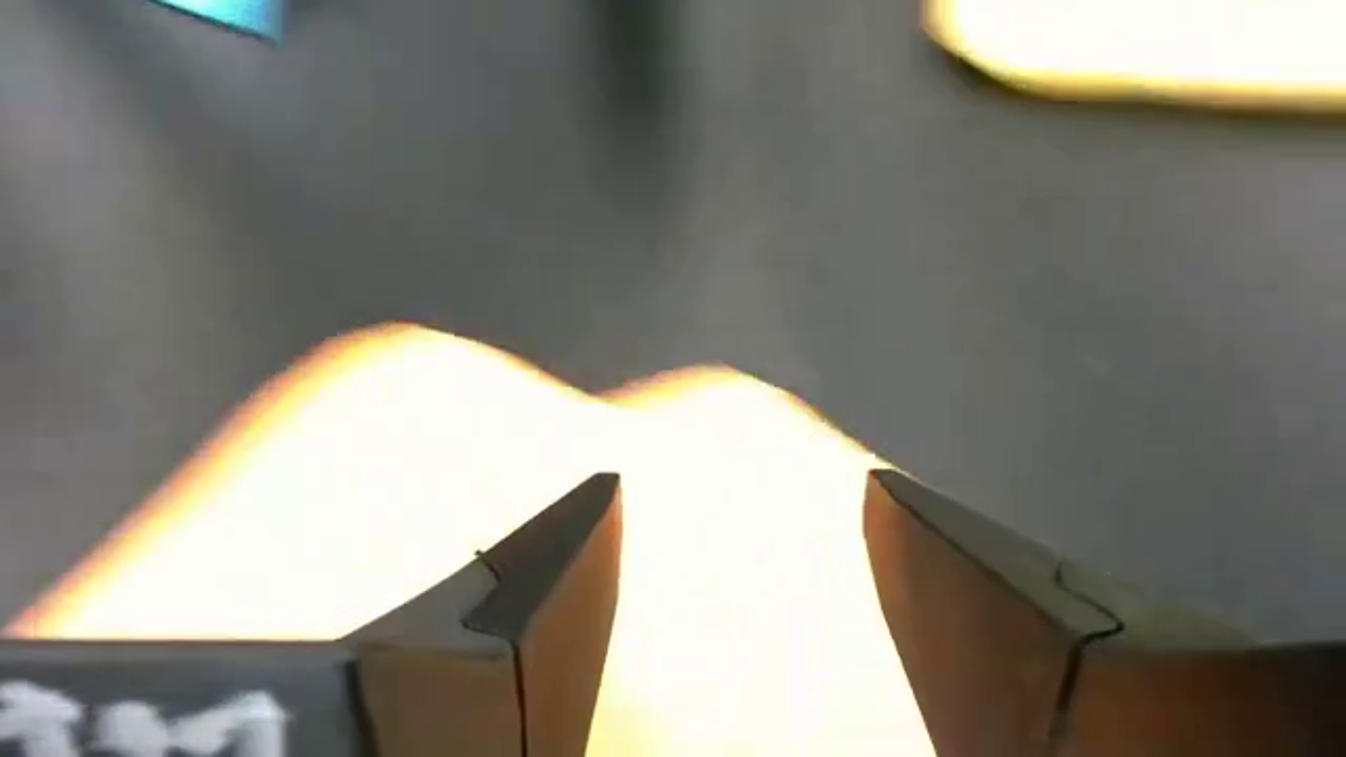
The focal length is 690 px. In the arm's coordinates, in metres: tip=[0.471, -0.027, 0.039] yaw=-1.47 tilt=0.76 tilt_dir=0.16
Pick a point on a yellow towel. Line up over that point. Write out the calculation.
Yellow towel: pixel (1231, 53)
Where the gripper would land: (736, 545)
Offset right in the picture ≈ 0.134 m
Offset up in the picture ≈ 0.125 m
Picture right, in the arm's axes = (cos(yaw), sin(yaw)) = (cos(-1.47), sin(-1.47)) = (0.101, -0.995)
Picture up, in the arm's axes = (-sin(yaw), cos(yaw)) = (0.995, 0.101)
Move = offset right · picture right + offset up · picture up = 0.134 · (0.101, -0.995) + 0.125 · (0.995, 0.101) = (0.138, -0.121) m
Target = tip + move = (0.471, -0.027) + (0.138, -0.121) = (0.609, -0.148) m
Distance to move = √(0.138² + (-0.121)²) = 0.184 m
Lined up before the move (within 0.02 m)? 0.184 ≥ 0.02, so no
